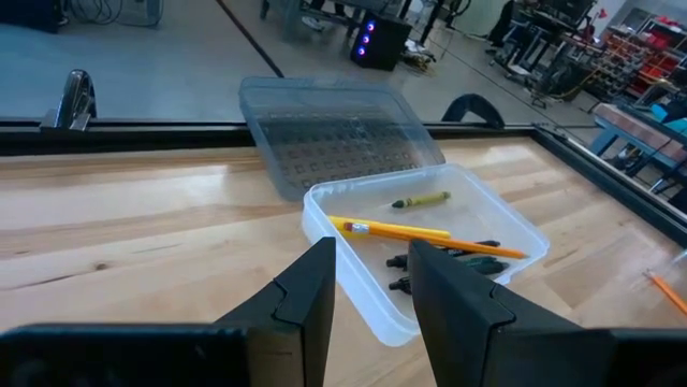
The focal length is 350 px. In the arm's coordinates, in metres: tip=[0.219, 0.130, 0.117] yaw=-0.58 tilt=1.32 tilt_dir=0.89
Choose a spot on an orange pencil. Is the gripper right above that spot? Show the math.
Orange pencil: pixel (356, 227)
Spot straight below the gripper: below the image
Offset right in the image ≈ 0.037 m
Offset up in the image ≈ 0.141 m
Image right, in the arm's axes = (cos(yaw), sin(yaw)) = (cos(-0.58), sin(-0.58)) = (0.836, -0.548)
Image up, in the arm's axes = (-sin(yaw), cos(yaw)) = (0.548, 0.836)
Move = offset right × image right + offset up × image up = 0.037 × (0.836, -0.548) + 0.141 × (0.548, 0.836) = (0.108, 0.098) m
New position = tip + move = (0.219, 0.130) + (0.108, 0.098) = (0.327, 0.228) m
Distance to move = √(0.108² + 0.098²) = 0.146 m
Lined up (within 0.02 m)? 0.146 ≥ 0.02, so no
